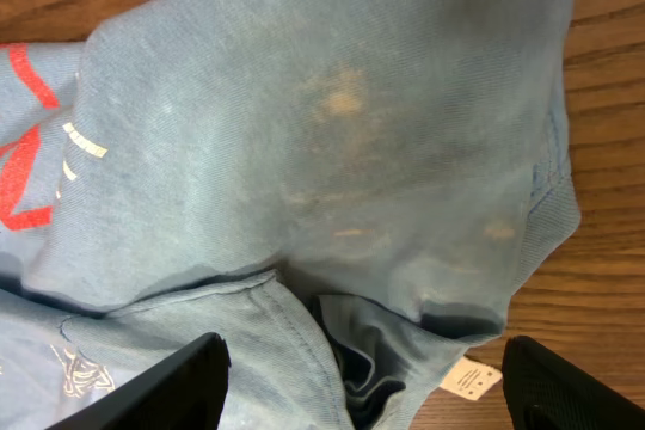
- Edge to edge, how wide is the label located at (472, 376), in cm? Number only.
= 2.3
